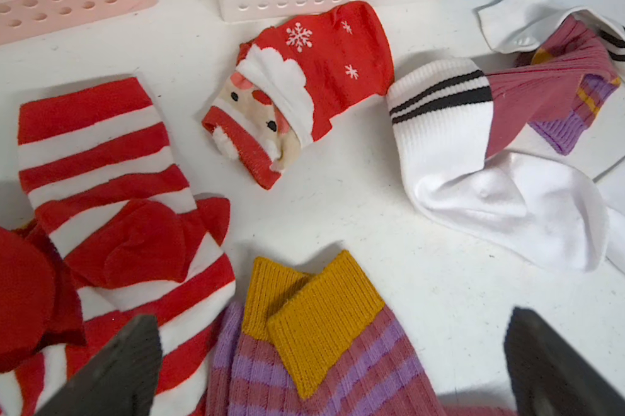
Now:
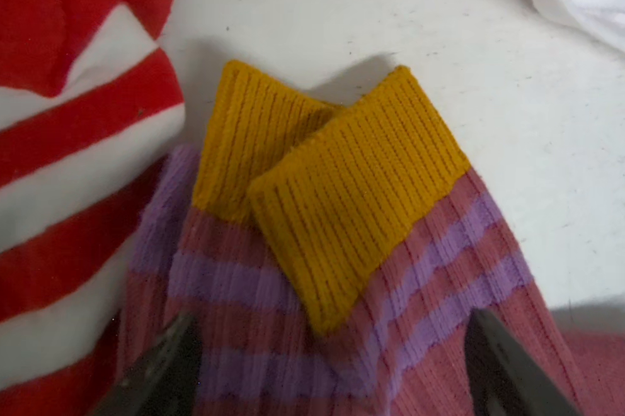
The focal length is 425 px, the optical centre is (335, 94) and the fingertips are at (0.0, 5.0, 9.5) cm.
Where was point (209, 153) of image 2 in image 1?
[248, 305]
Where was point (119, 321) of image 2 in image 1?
[207, 394]
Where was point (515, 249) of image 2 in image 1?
[413, 353]
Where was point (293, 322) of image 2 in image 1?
[290, 394]
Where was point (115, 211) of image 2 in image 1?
[206, 336]
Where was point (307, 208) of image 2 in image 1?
[295, 331]
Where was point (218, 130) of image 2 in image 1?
[252, 293]
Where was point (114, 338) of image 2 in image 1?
[204, 405]
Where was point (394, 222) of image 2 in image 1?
[342, 338]
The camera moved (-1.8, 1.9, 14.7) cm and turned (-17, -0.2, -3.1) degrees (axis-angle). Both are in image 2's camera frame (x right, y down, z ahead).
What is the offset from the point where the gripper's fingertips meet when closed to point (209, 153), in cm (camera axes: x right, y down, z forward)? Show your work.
Match in image 1: (248, 305)
Lens distortion: small
With the camera's turn undone = (248, 305) rotated by (17, 0.2, 3.1) degrees = (250, 160)
Parallax in x = 250 - 209 = 41 px
Pixels from centre = 250 - 335 = -85 px
Depth = (focal length × move right - pixels from centre × move ahead) / parallax = (425 × (-1.8) - (-85) × 14.7) / 41 = (-765 - (-1249.5)) / 41 = 484.5 / 41 = 11.8 cm
Right of the camera = (x - centre x) × depth / focal length = (209 - 335) × 11.8 / 425 = -3.5 cm
Down from the camera = (y - centre y) × depth / focal length = (153 - 94) × 11.8 / 425 = 1.6 cm
From the fingertips = (right, down, depth) - fingertips = (-3.5, 1.6, 11.8) - (0.0, 5.0, 9.5) = (-3.5, -3.4, 2.3) cm
Between the fingers? no
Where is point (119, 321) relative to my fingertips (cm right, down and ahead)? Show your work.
Match in image 1: (207, 394)
Lens distortion: small
With the camera's turn undone = (207, 394) rotated by (17, 0.2, 3.1) degrees = (215, 228)
Parallax in x = 215 - 119 = 96 px
Pixels from centre = 215 - 335 = -120 px
Depth = (focal length × move right - pixels from centre × move ahead) / parallax = (425 × (-1.8) - (-120) × 14.7) / 96 = (-765 - (-1764)) / 96 = 999 / 96 = 10.4 cm
Right of the camera ≈ -5.3 cm
Down from the camera ≈ 5.2 cm
From the fingertips = (right, down, depth) - fingertips = (-5.3, 5.2, 10.4) - (0.0, 5.0, 9.5) = (-5.3, 0.2, 0.9) cm
Between the fingers? no
